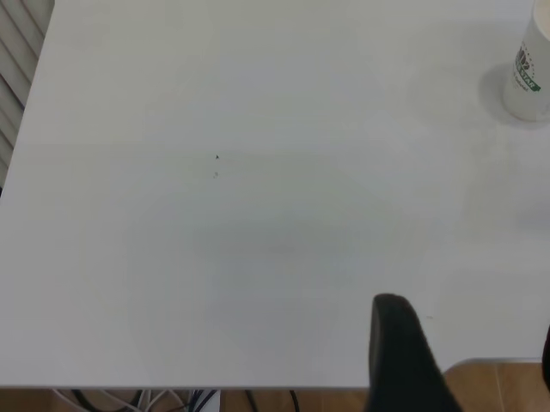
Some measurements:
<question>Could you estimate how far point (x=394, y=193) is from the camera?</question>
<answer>Around 20.9 inches.</answer>
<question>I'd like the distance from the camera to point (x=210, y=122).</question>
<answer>Roughly 22.6 inches from the viewpoint.</answer>
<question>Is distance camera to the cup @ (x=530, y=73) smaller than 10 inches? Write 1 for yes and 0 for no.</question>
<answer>0</answer>
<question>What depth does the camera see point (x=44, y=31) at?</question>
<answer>I'd say 26.9 inches.</answer>
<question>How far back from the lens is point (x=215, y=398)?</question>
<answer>Depth: 45.0 inches.</answer>
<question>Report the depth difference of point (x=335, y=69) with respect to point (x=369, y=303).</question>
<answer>Close to 5.1 inches.</answer>
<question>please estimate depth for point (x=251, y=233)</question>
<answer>That's 20.1 inches.</answer>
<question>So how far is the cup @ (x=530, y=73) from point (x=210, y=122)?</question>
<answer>12.8 inches</answer>
